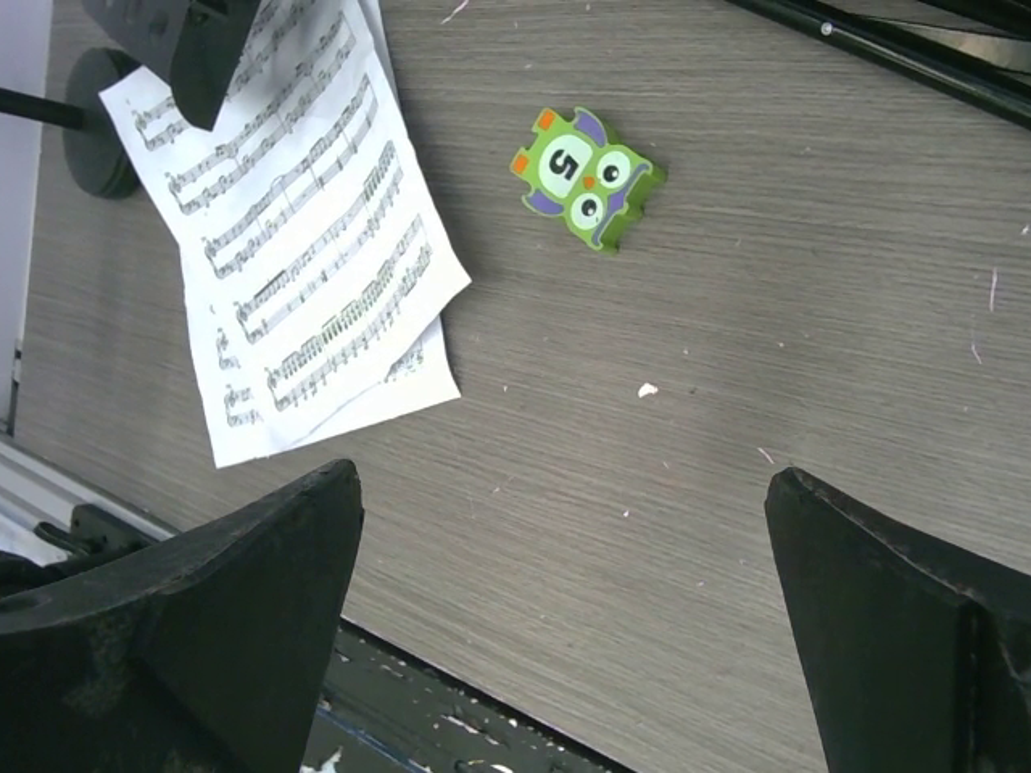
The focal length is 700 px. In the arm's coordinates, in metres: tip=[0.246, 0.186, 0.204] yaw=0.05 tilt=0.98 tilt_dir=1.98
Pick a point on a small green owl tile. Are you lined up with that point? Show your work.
Small green owl tile: at (592, 177)
Spot straight below the gripper: (762, 442)
Offset right in the image ≈ -0.074 m
Offset up in the image ≈ 0.126 m
Image right, in the arm's axes = (cos(yaw), sin(yaw)) = (cos(0.05), sin(0.05)) = (0.999, 0.050)
Image up, in the arm's axes = (-sin(yaw), cos(yaw)) = (-0.050, 0.999)
Move = offset right × image right + offset up × image up = -0.074 × (0.999, 0.050) + 0.126 × (-0.050, 0.999) = (-0.080, 0.122) m
Goal = tip + move = (0.246, 0.186) + (-0.080, 0.122) = (0.166, 0.308) m
Distance to move = √((-0.080)² + 0.122²) = 0.146 m
Lined up (within 0.02 m)? 0.146 ≥ 0.02, so no
